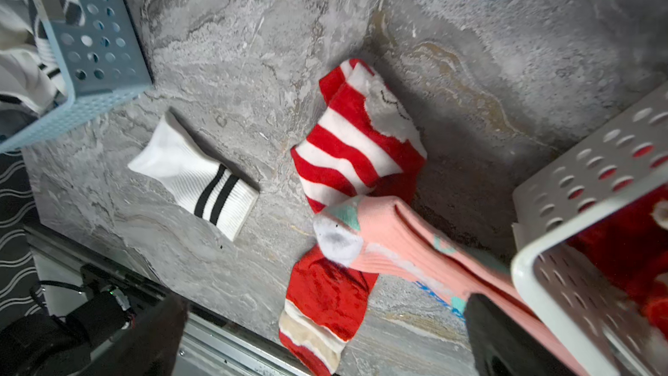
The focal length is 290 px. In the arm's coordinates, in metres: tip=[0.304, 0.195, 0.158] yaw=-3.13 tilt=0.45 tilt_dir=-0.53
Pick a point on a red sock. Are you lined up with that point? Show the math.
Red sock: pixel (362, 152)
Going straight down, the gripper lands at: (379, 218)
Gap right in the picture: about -0.023 m
Gap up in the picture: about 0.022 m
Picture right, in the arm's axes = (cos(yaw), sin(yaw)) = (cos(-3.13), sin(-3.13)) = (-1.000, -0.012)
Picture up, in the arm's axes = (-sin(yaw), cos(yaw)) = (0.012, -1.000)
Move = gap right * picture right + gap up * picture up = -0.023 * (-1.000, -0.012) + 0.022 * (0.012, -1.000) = (0.023, -0.022) m
Goal = tip + move = (0.304, 0.195) + (0.023, -0.022) = (0.327, 0.173) m
Length of the move = sqrt(0.023^2 + (-0.022)^2) = 0.032 m
Lined up (within 0.02 m)? 0.032 >= 0.02, so no
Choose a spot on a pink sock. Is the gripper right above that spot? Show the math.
Pink sock: pixel (373, 235)
Going straight down, the gripper lands at: (379, 218)
Gap right in the picture: about -0.004 m
Gap up in the picture: about -0.015 m
Picture right, in the arm's axes = (cos(yaw), sin(yaw)) = (cos(-3.13), sin(-3.13)) = (-1.000, -0.012)
Picture up, in the arm's axes = (-sin(yaw), cos(yaw)) = (0.012, -1.000)
Move = gap right * picture right + gap up * picture up = -0.004 * (-1.000, -0.012) + (-0.015) * (0.012, -1.000) = (0.004, 0.015) m
Goal = tip + move = (0.304, 0.195) + (0.004, 0.015) = (0.308, 0.210) m
Length of the move = sqrt(0.004^2 + 0.015^2) = 0.016 m
Lined up (within 0.02 m)? 0.016 < 0.02, so yes
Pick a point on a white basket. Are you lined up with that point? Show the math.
White basket: pixel (616, 152)
Going straight down, the gripper lands at: (379, 218)
Gap right in the picture: about 0.105 m
Gap up in the picture: about 0.038 m
Picture right, in the arm's axes = (cos(yaw), sin(yaw)) = (cos(-3.13), sin(-3.13)) = (-1.000, -0.012)
Picture up, in the arm's axes = (-sin(yaw), cos(yaw)) = (0.012, -1.000)
Move = gap right * picture right + gap up * picture up = 0.105 * (-1.000, -0.012) + 0.038 * (0.012, -1.000) = (-0.105, -0.039) m
Goal = tip + move = (0.304, 0.195) + (-0.105, -0.039) = (0.199, 0.156) m
Length of the move = sqrt((-0.105)^2 + (-0.039)^2) = 0.112 m
Lined up (within 0.02 m)? 0.112 >= 0.02, so no
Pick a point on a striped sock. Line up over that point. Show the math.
Striped sock: pixel (211, 192)
Going straight down, the gripper lands at: (379, 218)
Gap right in the picture: about -0.192 m
Gap up in the picture: about -0.041 m (as if seen from straight overhead; perspective puts the point's pixel above the landing spot)
Picture right, in the arm's axes = (cos(yaw), sin(yaw)) = (cos(-3.13), sin(-3.13)) = (-1.000, -0.012)
Picture up, in the arm's axes = (-sin(yaw), cos(yaw)) = (0.012, -1.000)
Move = gap right * picture right + gap up * picture up = -0.192 * (-1.000, -0.012) + (-0.041) * (0.012, -1.000) = (0.192, 0.043) m
Goal = tip + move = (0.304, 0.195) + (0.192, 0.043) = (0.496, 0.238) m
Length of the move = sqrt(0.192^2 + 0.043^2) = 0.197 m
Already lined up (within 0.02 m)? 0.197 >= 0.02, so no
